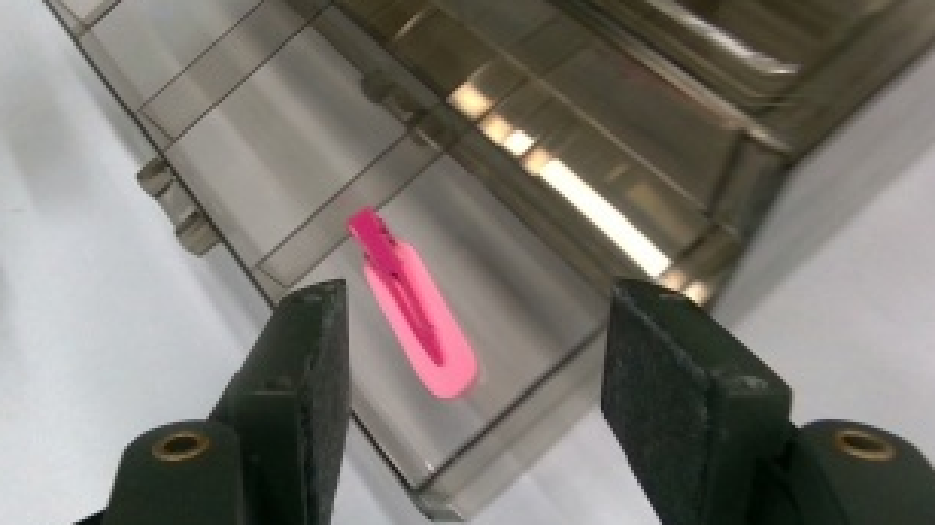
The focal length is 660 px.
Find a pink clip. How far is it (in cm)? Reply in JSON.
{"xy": [435, 347], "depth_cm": 15.9}
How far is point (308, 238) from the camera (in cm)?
22.5
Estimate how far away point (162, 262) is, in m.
0.234
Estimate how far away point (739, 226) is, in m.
0.114
